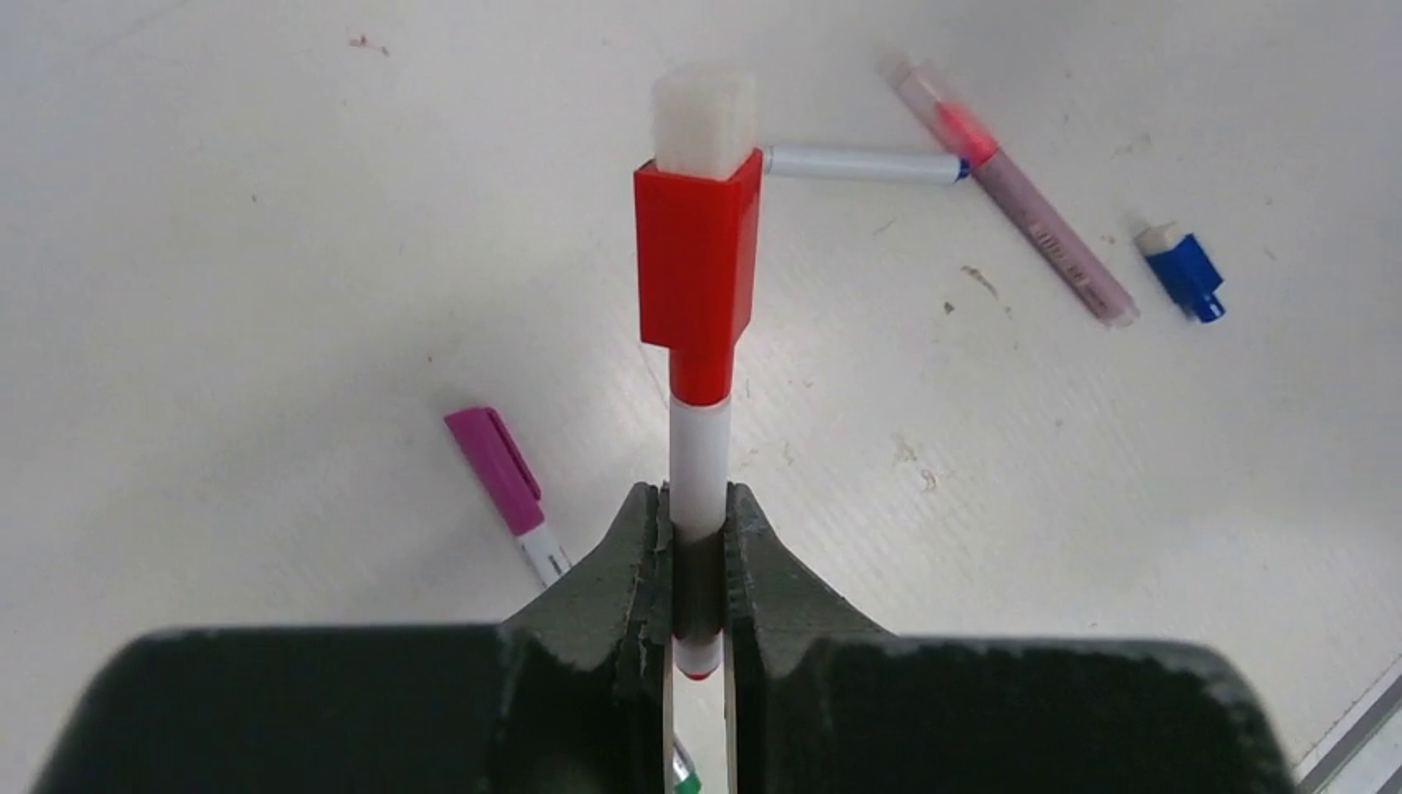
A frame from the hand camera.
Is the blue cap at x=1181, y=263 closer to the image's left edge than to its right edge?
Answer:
no
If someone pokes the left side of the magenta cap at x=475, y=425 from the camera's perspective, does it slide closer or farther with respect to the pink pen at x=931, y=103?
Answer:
closer
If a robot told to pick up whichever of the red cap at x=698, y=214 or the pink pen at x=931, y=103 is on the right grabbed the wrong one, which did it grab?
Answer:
the red cap
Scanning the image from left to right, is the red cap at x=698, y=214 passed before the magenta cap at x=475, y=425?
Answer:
no
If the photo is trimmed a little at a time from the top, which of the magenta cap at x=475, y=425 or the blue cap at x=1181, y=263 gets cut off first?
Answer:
the blue cap
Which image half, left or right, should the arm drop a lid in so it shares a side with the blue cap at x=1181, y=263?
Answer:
right
